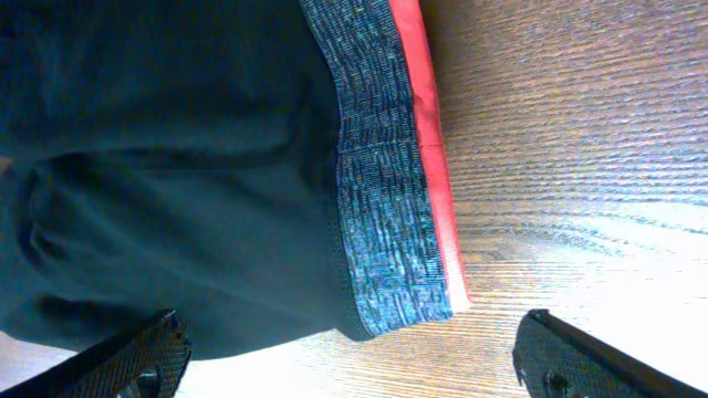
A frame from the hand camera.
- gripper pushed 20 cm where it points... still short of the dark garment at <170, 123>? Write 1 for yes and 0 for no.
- 0
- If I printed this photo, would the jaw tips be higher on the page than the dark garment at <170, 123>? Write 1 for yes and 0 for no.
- 0.
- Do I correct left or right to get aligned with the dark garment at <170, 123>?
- Looks like left.
